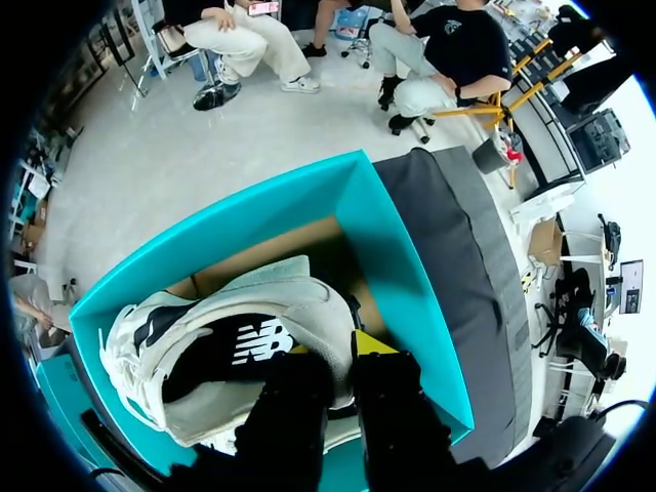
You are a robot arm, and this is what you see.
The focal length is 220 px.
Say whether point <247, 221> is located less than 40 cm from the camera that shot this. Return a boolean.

true

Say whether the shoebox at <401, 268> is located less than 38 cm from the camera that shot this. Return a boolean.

true

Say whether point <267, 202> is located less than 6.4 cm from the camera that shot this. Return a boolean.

false

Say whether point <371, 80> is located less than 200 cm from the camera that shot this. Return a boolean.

true

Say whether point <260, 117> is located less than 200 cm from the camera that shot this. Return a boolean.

true

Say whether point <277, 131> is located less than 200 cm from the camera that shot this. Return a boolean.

true

